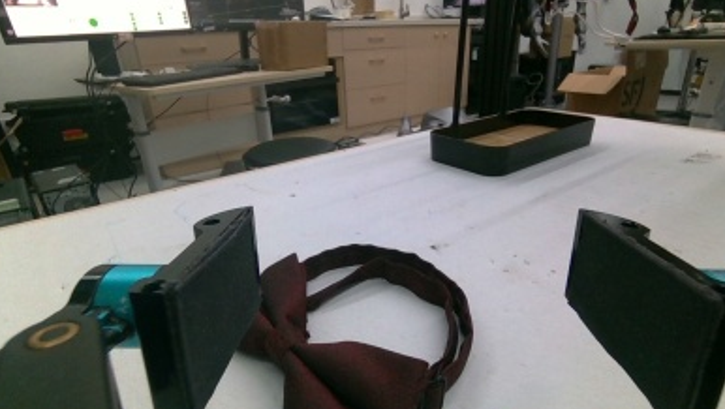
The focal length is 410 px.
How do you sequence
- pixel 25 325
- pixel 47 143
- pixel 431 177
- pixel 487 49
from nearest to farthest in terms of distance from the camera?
pixel 25 325, pixel 431 177, pixel 487 49, pixel 47 143

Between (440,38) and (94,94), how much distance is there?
240.9 centimetres

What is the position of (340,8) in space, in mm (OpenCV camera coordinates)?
(-151, -1388, 2906)

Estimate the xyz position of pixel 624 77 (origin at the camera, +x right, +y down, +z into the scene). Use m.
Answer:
(1.345, -0.651, 2.051)

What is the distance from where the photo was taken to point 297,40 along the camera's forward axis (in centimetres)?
161.4

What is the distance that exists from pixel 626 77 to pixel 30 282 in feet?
8.156

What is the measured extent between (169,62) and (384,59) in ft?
4.716

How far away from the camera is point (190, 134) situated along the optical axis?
184.8 cm

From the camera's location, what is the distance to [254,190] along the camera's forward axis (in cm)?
39.3

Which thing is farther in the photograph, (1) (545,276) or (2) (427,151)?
(2) (427,151)

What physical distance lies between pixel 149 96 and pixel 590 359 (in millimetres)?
1381

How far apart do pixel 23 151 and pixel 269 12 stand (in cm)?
151.7

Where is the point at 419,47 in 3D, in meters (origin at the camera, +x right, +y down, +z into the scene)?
(0.443, -1.206, 3.144)

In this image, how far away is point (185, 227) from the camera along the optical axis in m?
0.321

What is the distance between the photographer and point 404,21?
295.9 centimetres

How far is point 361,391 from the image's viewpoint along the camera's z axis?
0.461 ft

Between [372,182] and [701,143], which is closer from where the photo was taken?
[372,182]

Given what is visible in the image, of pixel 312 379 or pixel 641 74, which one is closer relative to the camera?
pixel 312 379

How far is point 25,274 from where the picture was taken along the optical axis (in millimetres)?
268

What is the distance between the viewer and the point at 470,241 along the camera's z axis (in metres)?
0.279

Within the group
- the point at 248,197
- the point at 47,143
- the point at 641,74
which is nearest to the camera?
the point at 248,197

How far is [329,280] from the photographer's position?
24.3 centimetres

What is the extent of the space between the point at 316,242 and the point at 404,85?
10.053 feet
